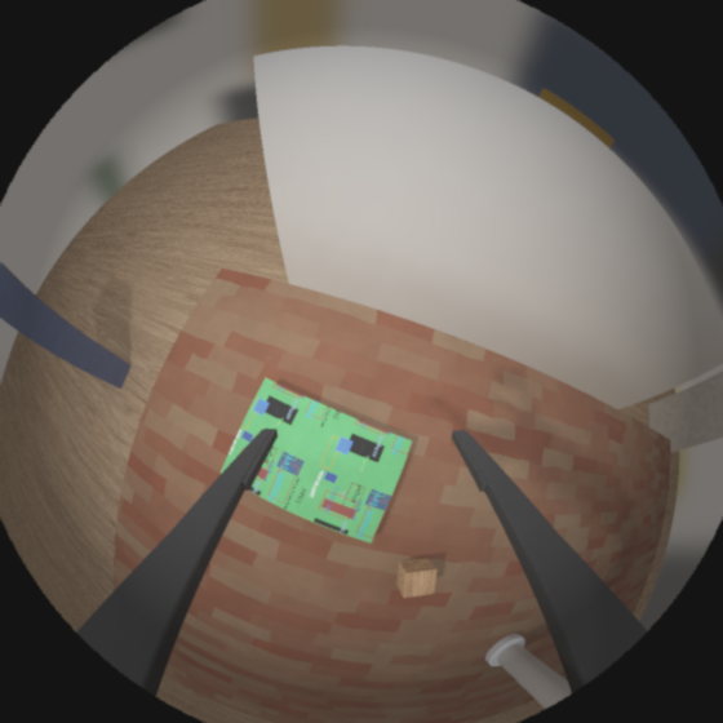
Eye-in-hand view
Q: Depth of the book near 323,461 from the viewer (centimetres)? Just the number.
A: 30
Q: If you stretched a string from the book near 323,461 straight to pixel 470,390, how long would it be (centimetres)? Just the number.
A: 26
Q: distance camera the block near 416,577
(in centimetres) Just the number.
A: 23
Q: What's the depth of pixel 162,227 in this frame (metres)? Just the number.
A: 1.33
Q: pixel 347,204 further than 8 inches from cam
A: Yes.
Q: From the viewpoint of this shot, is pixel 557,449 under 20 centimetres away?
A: No.
